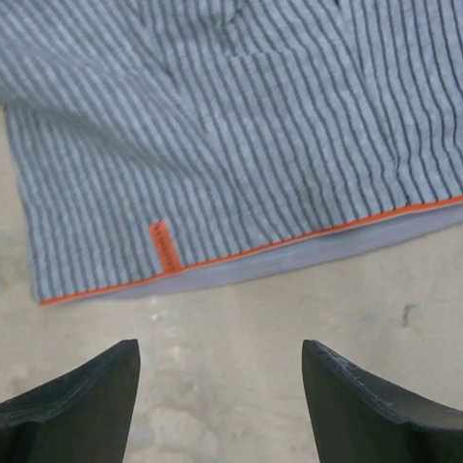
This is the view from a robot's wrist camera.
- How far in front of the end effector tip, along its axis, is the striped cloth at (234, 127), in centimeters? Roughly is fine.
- Something like 12 centimeters.
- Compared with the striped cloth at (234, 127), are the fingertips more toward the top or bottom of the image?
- The fingertips are nearer the bottom of the image than the striped cloth at (234, 127).
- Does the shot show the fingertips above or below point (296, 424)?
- In the shot, the fingertips are above point (296, 424).
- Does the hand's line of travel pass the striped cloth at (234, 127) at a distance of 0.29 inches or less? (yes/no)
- no
